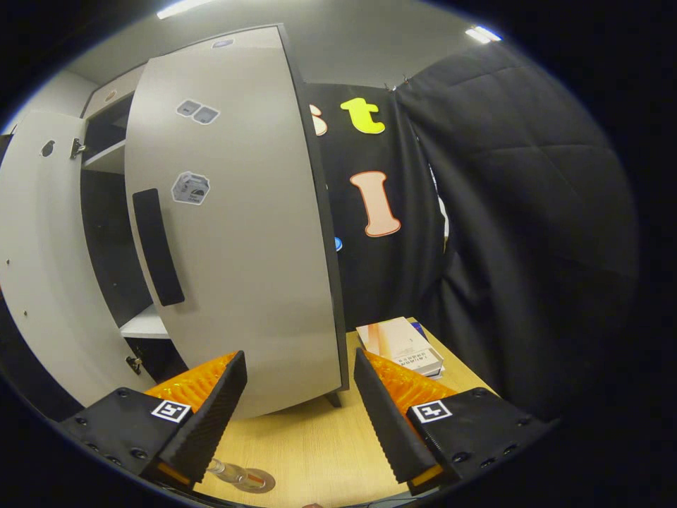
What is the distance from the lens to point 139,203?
15.8cm

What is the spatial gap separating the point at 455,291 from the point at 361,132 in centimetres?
90.7

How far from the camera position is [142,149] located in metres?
0.162

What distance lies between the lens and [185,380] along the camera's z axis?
79 mm

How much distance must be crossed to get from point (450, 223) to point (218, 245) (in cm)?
94.2

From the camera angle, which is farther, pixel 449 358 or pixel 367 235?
pixel 367 235

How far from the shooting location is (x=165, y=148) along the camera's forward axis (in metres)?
0.179

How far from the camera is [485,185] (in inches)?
25.22

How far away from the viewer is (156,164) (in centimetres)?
17.7

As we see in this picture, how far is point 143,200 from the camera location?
0.528 ft

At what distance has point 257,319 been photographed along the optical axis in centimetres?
27.0

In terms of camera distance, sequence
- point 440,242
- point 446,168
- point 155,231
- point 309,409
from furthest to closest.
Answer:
point 440,242
point 446,168
point 309,409
point 155,231

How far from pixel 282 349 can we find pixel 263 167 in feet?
0.939

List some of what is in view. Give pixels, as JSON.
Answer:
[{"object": "table", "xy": [314, 444]}, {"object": "coaster", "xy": [258, 481]}]

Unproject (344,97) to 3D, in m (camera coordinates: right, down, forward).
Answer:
(0.073, -0.893, 0.873)

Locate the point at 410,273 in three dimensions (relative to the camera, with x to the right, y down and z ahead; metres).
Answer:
(0.328, 0.096, 0.974)

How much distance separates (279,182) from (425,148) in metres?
0.902
